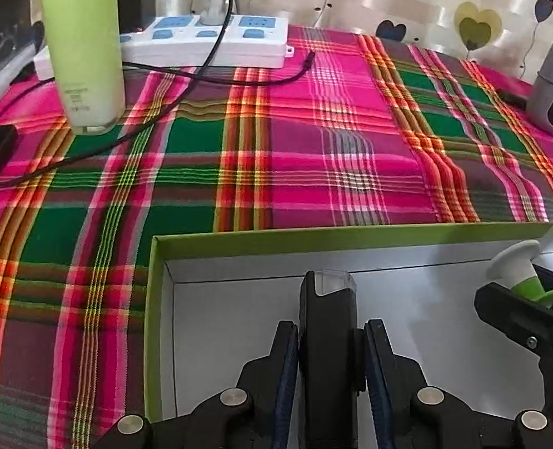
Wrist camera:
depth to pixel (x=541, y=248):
165 mm
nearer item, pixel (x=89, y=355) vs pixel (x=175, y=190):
Pixel (x=89, y=355)
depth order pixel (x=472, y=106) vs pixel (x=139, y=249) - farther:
Pixel (x=472, y=106)
